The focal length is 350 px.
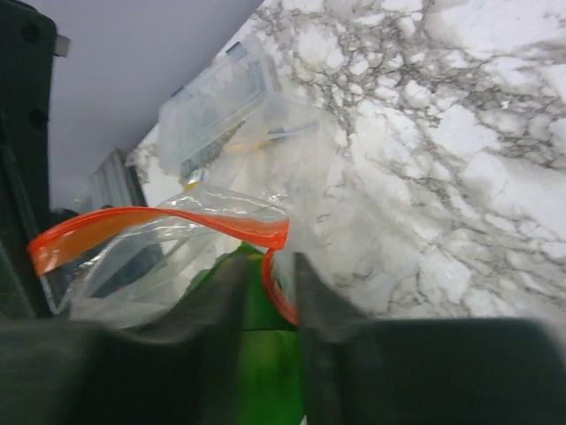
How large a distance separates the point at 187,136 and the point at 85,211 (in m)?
0.32

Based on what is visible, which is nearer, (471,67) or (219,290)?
(219,290)

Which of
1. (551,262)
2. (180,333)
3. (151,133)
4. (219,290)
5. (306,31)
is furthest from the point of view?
(151,133)

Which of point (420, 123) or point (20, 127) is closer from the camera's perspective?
point (20, 127)

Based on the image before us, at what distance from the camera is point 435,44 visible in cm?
36.4

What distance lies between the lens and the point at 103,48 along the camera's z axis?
0.58m

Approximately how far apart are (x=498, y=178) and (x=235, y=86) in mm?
366

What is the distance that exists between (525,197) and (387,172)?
4.62 inches

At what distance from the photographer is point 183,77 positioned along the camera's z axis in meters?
0.67

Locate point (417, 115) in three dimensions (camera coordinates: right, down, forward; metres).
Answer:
(0.132, -0.099, 0.345)

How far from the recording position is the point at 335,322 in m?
0.07

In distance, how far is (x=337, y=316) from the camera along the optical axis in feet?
0.26

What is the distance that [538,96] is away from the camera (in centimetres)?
28.8

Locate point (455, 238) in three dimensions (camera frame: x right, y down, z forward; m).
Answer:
(0.139, 0.020, 0.284)

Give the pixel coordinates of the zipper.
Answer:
[126, 218]

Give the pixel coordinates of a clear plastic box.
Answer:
[212,106]

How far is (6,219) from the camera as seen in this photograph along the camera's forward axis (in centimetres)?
11.9

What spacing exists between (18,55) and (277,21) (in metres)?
0.49

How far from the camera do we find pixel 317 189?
1.254 feet
